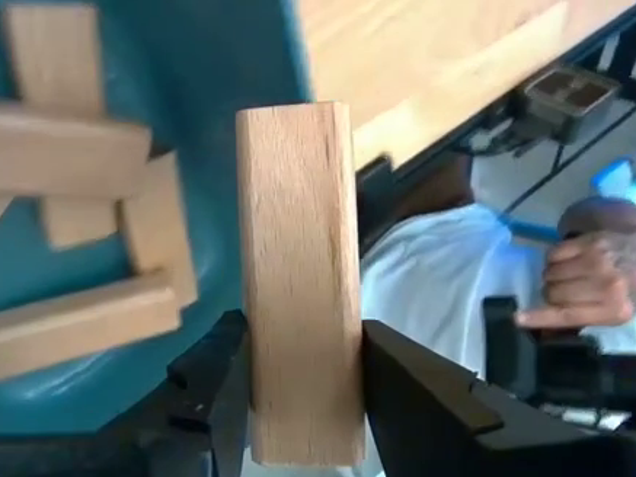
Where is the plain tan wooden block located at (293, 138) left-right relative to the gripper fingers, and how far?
Left by 0.4 centimetres

